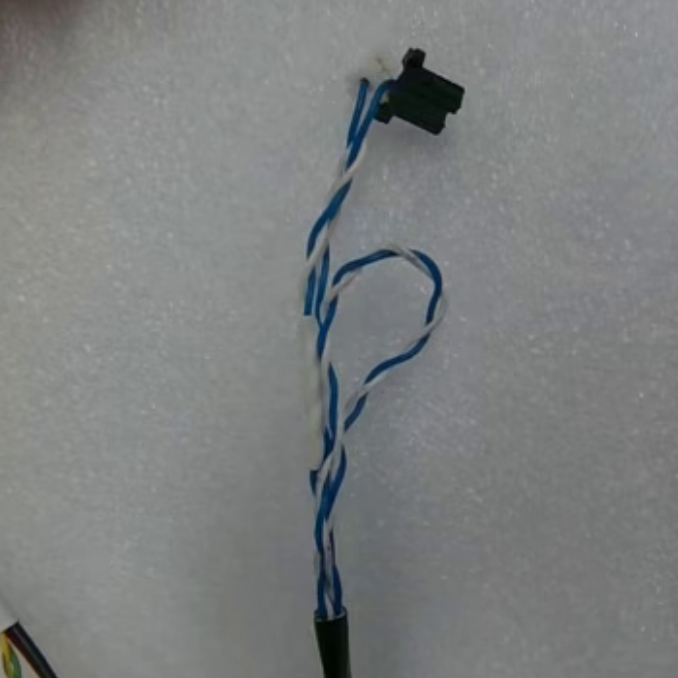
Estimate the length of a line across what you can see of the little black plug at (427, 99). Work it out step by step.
True size ~ 1.0 cm
Endpoints: (392, 81), (452, 113)
Apparent size = sqrt((452 - 392)**2 + (113 - 81)**2) = 68 px
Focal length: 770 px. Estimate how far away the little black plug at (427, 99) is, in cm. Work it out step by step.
Distance from the camera = focal length * true size / apparent size = 770 * 1.0 / 68 = 11.3 cm
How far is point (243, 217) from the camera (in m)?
0.122
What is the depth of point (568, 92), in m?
0.119
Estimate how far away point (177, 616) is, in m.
0.126
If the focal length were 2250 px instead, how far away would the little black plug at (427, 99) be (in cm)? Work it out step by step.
Distance from the camera = focal length * true size / apparent size = 2250 * 1.0 / 68 = 33.1 cm
